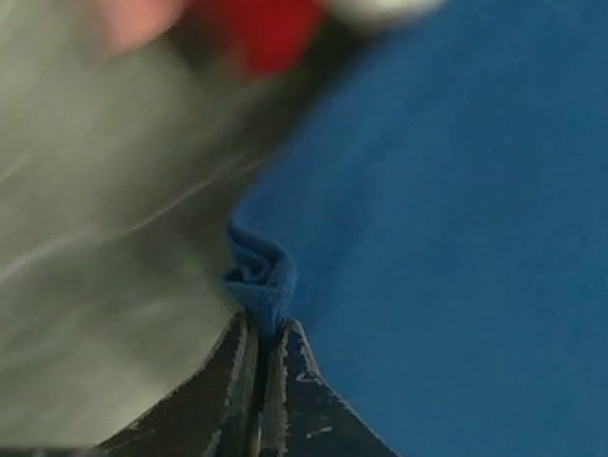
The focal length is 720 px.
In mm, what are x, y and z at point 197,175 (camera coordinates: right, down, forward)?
(-36, -18, 245)

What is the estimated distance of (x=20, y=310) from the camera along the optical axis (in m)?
0.217

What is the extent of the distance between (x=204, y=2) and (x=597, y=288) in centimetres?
25.3

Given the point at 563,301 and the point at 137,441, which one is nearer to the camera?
the point at 137,441

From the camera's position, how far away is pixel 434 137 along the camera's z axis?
0.891 feet

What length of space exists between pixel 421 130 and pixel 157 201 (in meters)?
0.101

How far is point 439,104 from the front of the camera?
27.2cm

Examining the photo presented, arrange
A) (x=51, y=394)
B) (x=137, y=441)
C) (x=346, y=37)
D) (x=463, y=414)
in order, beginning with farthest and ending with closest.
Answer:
(x=463, y=414) > (x=346, y=37) > (x=51, y=394) > (x=137, y=441)

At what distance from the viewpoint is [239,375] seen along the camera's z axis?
0.348ft

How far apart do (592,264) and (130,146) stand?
234mm

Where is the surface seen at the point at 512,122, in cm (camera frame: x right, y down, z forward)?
(8.7, -4.4, 29.9)

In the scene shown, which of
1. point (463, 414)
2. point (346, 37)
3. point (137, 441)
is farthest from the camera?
point (463, 414)

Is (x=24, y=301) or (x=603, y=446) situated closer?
(x=24, y=301)

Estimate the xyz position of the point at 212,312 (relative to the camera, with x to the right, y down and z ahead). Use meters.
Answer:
(-0.034, 0.031, 0.261)

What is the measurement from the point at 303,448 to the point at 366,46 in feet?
0.725

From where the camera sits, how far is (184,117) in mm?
237

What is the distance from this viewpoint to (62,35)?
208 mm

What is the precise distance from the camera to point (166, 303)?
249mm

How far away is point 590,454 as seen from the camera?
37.1 centimetres

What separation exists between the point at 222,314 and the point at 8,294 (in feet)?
0.257

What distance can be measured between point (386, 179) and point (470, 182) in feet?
0.149

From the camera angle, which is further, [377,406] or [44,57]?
[377,406]

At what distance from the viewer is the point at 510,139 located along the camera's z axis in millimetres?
300
